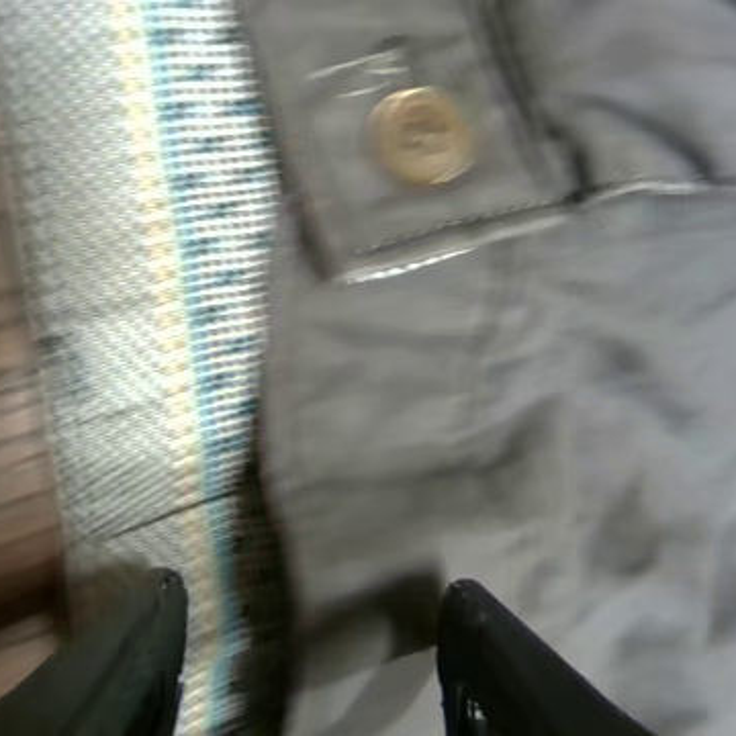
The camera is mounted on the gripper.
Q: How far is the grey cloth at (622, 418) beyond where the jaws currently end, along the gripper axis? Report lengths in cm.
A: 5.0
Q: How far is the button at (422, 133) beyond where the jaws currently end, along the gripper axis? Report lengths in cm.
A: 5.6
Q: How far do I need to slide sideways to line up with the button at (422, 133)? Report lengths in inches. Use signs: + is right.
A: 0.8
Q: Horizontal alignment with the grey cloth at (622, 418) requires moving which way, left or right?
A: right
